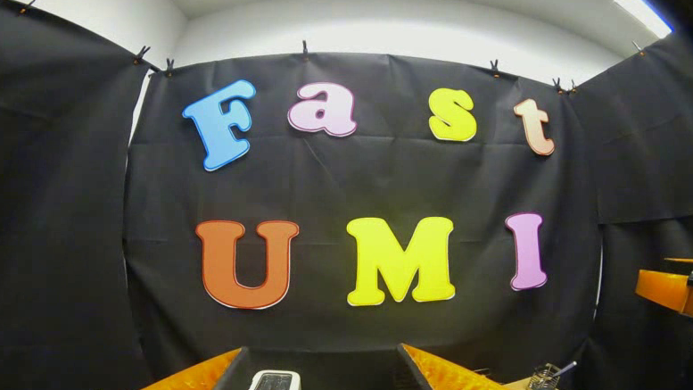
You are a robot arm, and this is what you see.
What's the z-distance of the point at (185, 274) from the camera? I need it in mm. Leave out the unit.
682

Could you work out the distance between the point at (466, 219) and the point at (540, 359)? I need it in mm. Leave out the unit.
656

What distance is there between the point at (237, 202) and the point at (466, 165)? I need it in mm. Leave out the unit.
680

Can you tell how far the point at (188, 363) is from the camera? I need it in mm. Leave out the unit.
626

